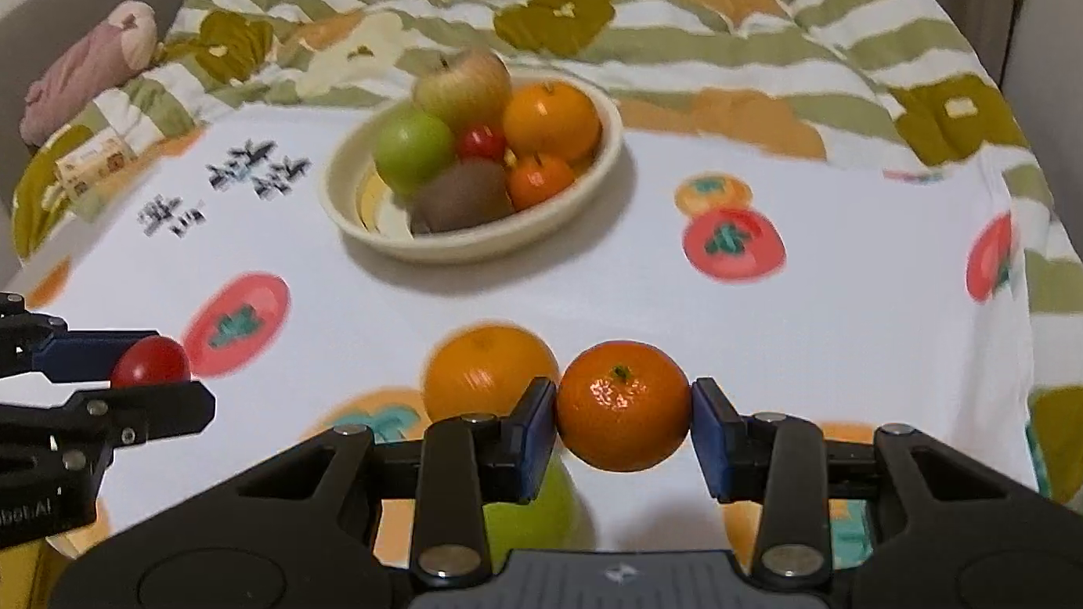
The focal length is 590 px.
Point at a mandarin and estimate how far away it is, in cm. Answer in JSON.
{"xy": [623, 406], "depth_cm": 12.8}
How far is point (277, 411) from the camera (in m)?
0.26
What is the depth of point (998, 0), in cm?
103.9
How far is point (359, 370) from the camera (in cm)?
27.4
